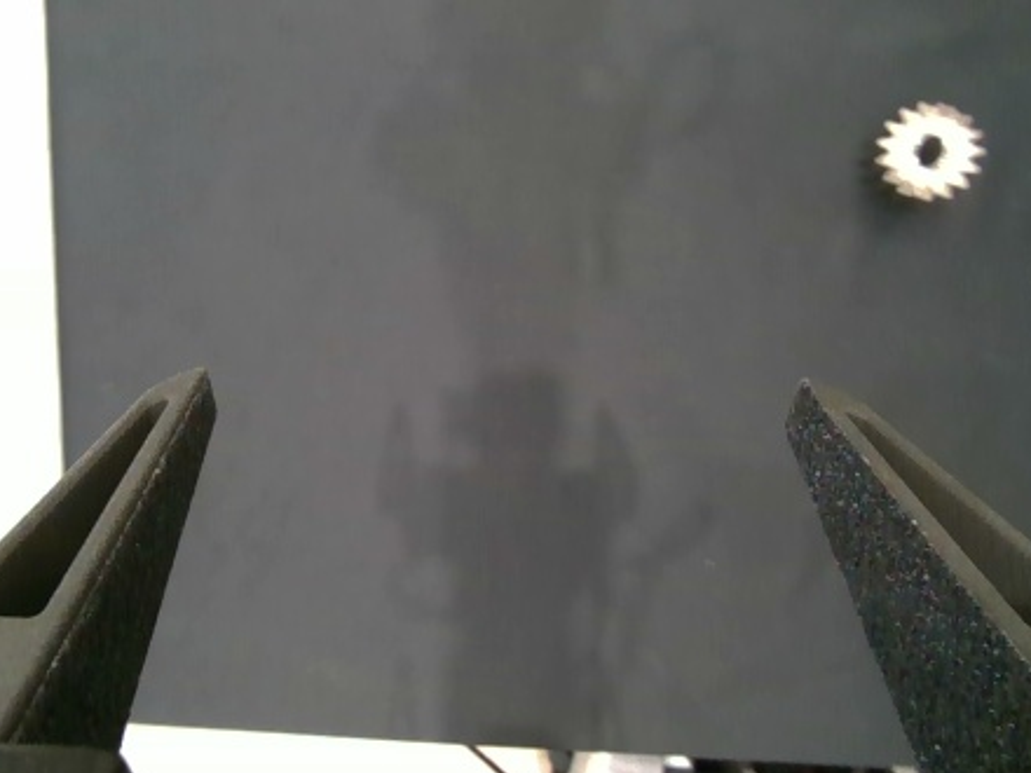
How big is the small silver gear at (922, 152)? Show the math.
Real size ≈ 4.5 cm
Edges: (882, 152), (982, 152)
Size in pixels = 982 - 882 = 100 px
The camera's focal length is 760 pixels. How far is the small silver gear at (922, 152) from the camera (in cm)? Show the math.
Distance from the camera = focal length · real size / size in pixels = 760 · 4.5 / 100 = 34.2 cm
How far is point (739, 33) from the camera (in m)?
0.37
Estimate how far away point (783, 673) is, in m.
0.40
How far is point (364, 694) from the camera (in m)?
0.42
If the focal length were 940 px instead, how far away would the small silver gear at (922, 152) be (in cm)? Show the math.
Distance from the camera = focal length · real size / size in pixels = 940 · 4.5 / 100 = 42.3 cm
